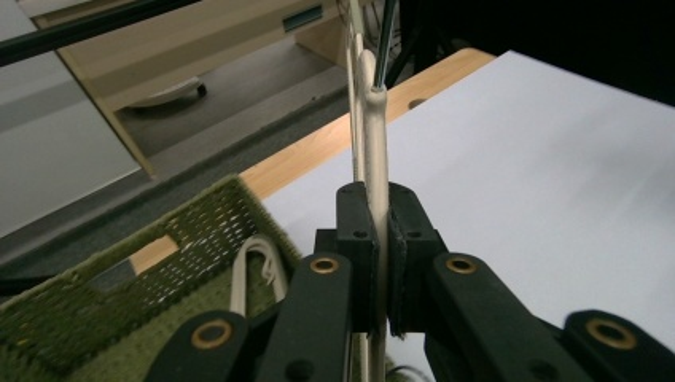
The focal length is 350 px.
Depth estimate for pixel (x=494, y=132), please.
A: 0.287 m
B: 0.554 m
C: 1.070 m
D: 2.065 m
B
Find the depth of pixel (x=392, y=80).
A: 1.631 m
B: 1.101 m
A
depth check: pixel (x=327, y=42) vs pixel (x=430, y=134), which is farther
A: pixel (x=430, y=134)
B: pixel (x=327, y=42)
B
the depth at pixel (x=416, y=147)?
A: 0.823 m
B: 1.231 m
C: 0.368 m
D: 0.551 m
D
So how far away from us is pixel (x=56, y=113) in this picture?
A: 1.920 m
B: 1.130 m
B
